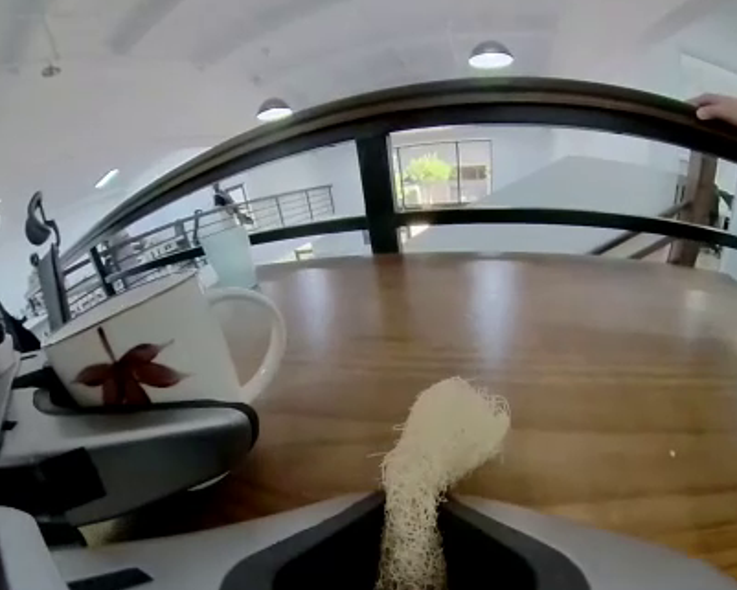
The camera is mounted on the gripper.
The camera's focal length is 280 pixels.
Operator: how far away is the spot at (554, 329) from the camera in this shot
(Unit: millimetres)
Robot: 204
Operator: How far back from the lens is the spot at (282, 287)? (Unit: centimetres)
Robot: 44.2
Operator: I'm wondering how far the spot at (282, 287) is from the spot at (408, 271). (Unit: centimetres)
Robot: 19.7
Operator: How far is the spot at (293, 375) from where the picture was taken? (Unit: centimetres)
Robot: 21.4
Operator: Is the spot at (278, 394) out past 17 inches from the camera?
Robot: nope
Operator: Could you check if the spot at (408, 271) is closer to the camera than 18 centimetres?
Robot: nope
